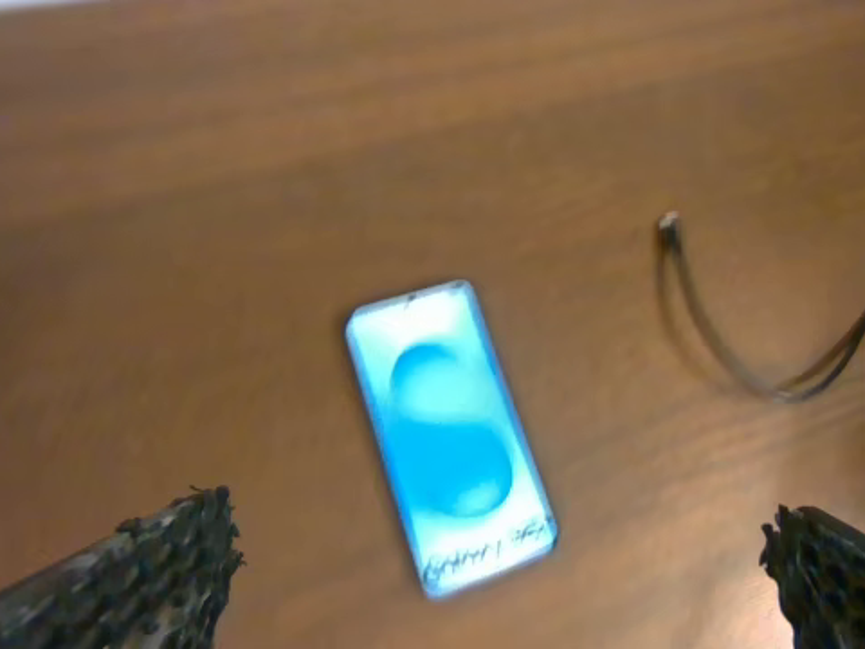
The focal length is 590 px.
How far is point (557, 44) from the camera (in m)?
0.431
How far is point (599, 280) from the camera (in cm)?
37.6
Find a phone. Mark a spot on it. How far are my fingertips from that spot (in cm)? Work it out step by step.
Where the fingertips would meet: pixel (510, 533), depth ≈ 9.5 cm
Phone: pixel (474, 514), depth ≈ 31.1 cm
Forward = object depth - fingertip depth = 31.1 - 9.5 = 21.6 cm
Right of the fingertips ≈ -2.1 cm
Down from the fingertips ≈ 6.6 cm
Total distance = √(forward² + right² + down²) = √(21.6² + (-2.1)² + 6.6²) = 22.7 cm
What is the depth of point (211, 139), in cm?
35.9
